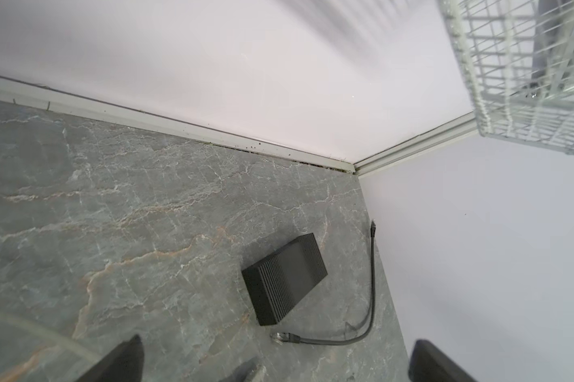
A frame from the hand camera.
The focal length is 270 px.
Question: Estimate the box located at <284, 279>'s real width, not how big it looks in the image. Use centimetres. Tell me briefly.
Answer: About 7.3 cm.

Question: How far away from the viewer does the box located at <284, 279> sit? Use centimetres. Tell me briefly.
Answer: Somewhere near 34.6 cm.

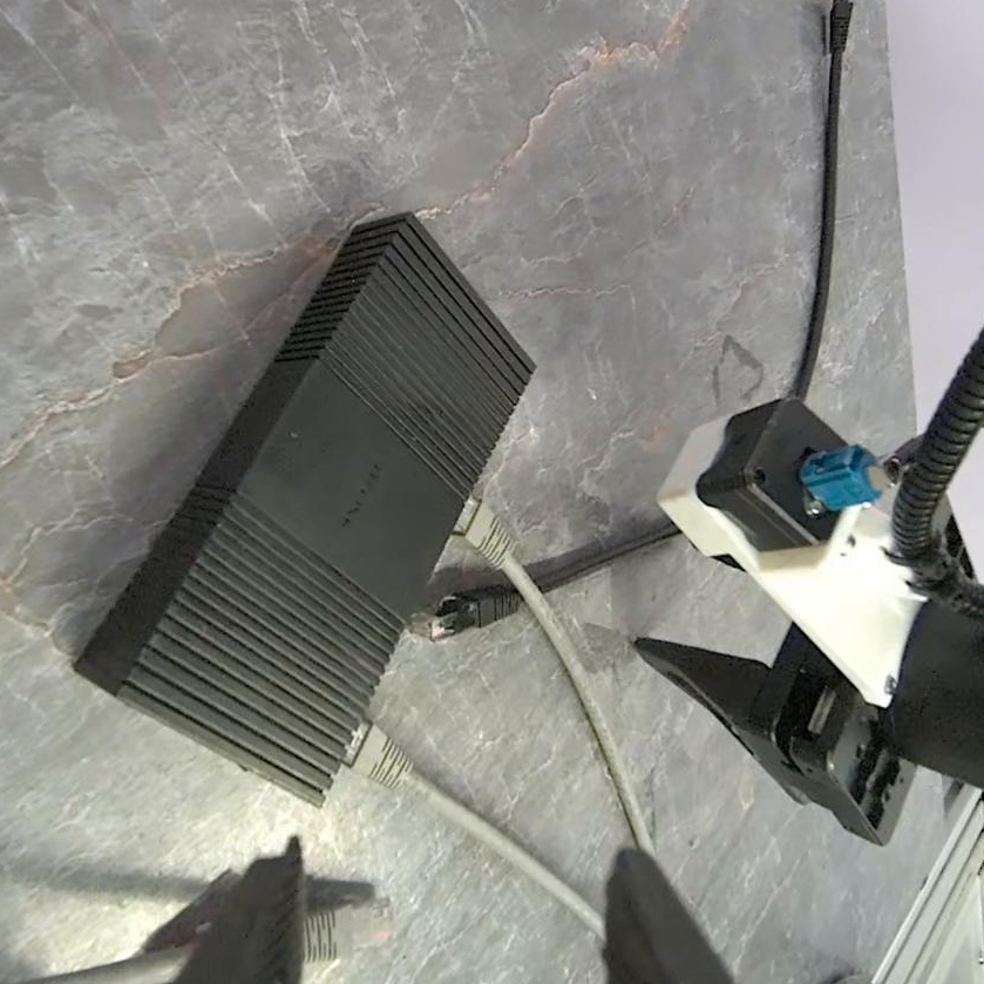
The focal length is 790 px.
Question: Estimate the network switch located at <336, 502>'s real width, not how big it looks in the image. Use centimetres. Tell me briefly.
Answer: About 7.0 cm.

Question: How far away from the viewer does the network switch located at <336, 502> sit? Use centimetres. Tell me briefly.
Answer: Somewhere near 21.3 cm.

